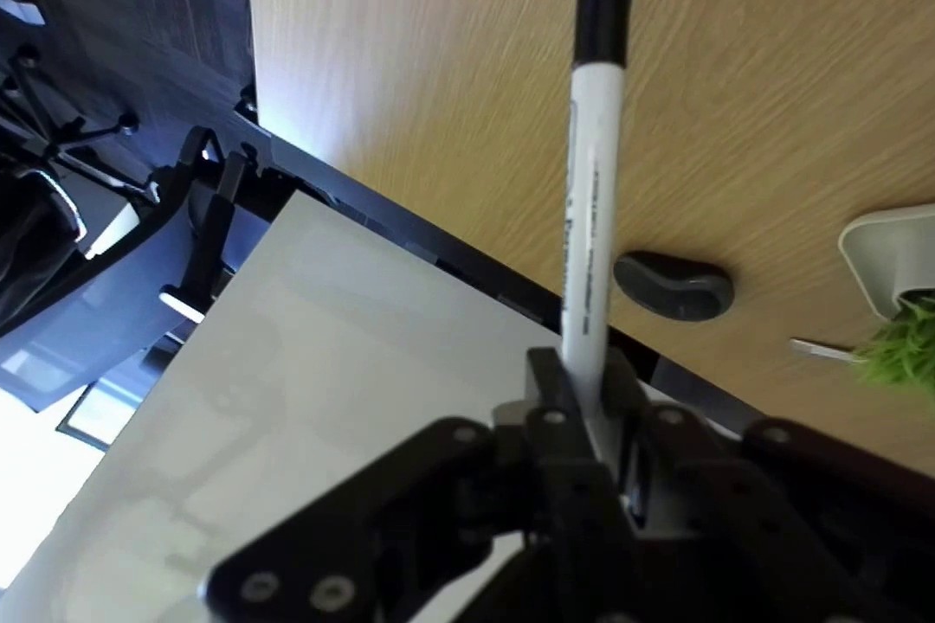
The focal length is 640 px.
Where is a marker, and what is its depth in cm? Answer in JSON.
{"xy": [582, 344], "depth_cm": 14.9}
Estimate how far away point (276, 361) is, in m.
0.787
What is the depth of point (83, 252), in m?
2.844
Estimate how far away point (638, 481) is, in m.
0.133
